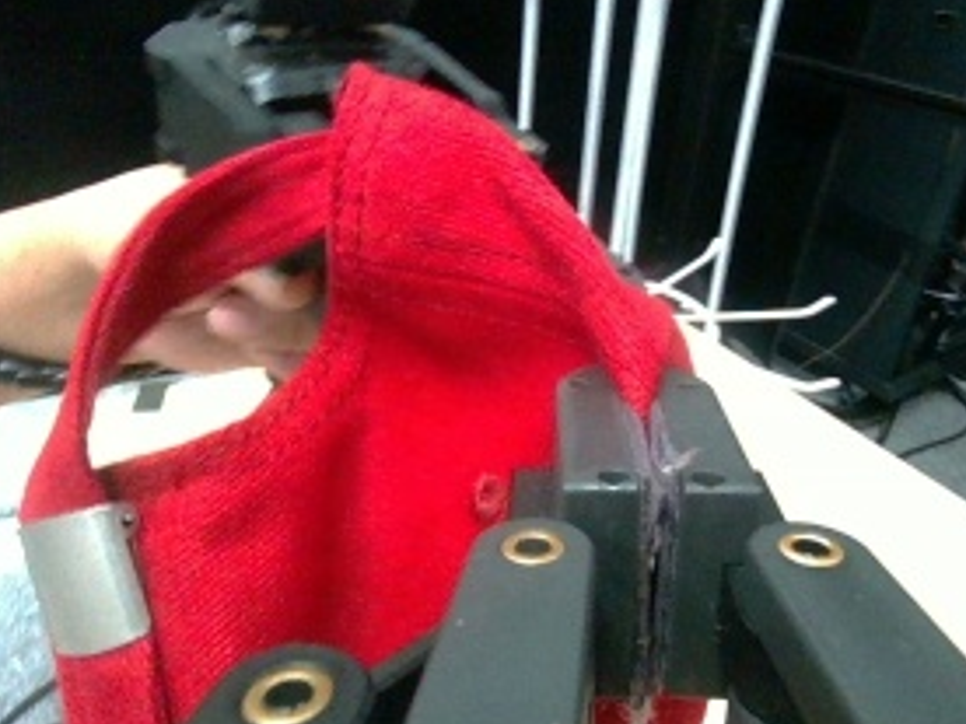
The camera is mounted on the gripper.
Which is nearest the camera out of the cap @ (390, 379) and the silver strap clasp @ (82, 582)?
The silver strap clasp, I think.
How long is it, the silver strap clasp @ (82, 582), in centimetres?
I make the silver strap clasp @ (82, 582) about 2.0 cm.
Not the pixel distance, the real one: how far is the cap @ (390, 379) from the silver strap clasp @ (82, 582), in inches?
I'd say 2.2 in.
